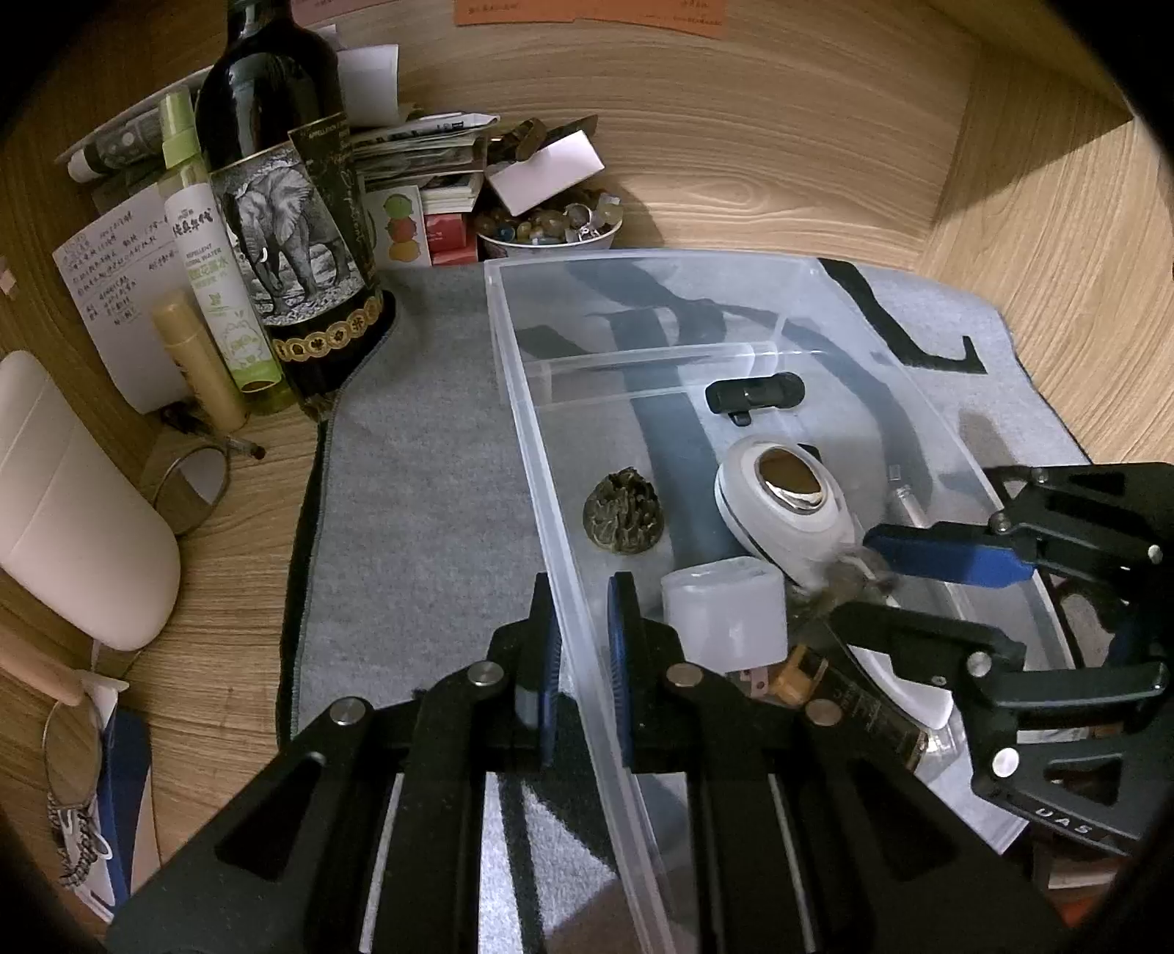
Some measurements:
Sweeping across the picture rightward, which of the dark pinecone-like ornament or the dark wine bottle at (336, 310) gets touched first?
The dark wine bottle.

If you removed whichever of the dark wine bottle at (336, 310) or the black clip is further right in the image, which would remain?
The dark wine bottle.

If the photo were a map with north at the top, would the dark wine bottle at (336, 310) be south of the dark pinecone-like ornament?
No.

